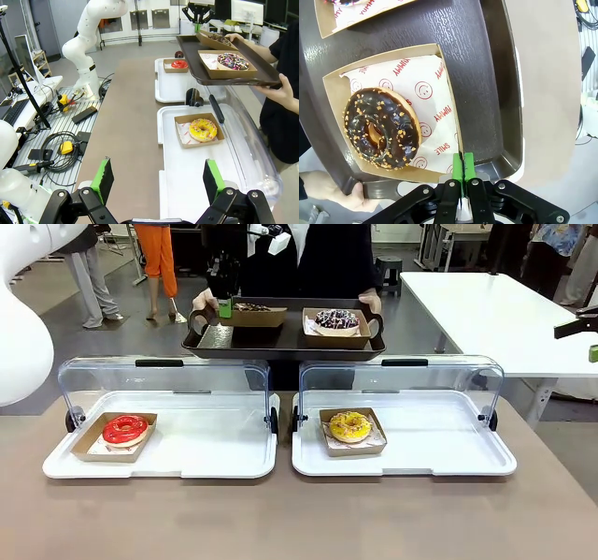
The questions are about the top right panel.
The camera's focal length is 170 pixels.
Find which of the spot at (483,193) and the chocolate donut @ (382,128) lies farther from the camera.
the chocolate donut @ (382,128)
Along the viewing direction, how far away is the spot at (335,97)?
around 194 mm
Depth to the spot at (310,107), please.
around 206 mm
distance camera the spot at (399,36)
around 189 mm
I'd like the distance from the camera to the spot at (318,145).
around 212 mm
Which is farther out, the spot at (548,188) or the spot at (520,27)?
the spot at (548,188)
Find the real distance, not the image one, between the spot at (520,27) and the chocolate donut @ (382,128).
around 386 mm
